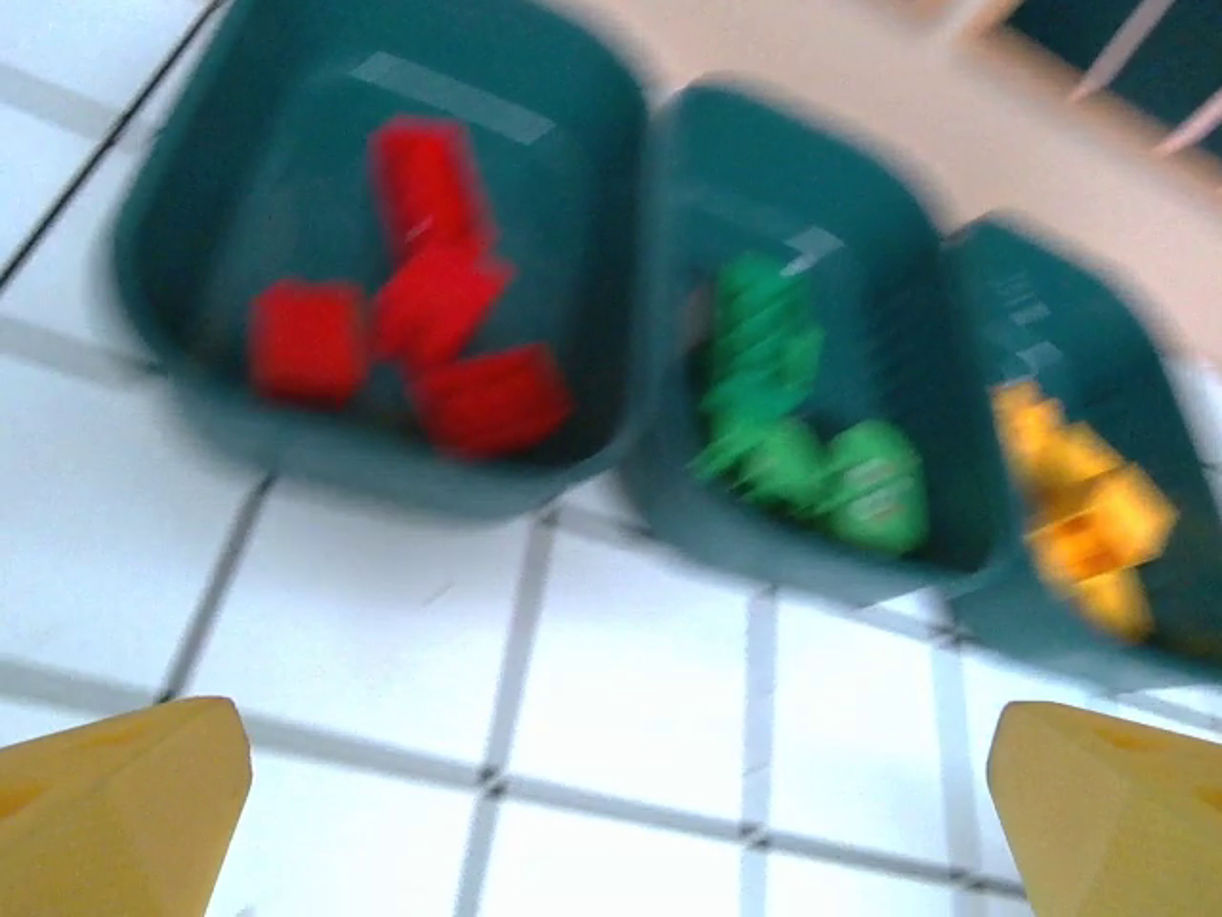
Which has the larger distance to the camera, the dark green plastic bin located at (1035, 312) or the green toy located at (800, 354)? dark green plastic bin
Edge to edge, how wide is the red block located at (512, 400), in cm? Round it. 4
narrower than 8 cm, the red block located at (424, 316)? Yes.
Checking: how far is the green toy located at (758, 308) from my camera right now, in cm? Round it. 31
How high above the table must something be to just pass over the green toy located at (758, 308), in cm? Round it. 6
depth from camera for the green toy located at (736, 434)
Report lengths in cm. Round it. 31
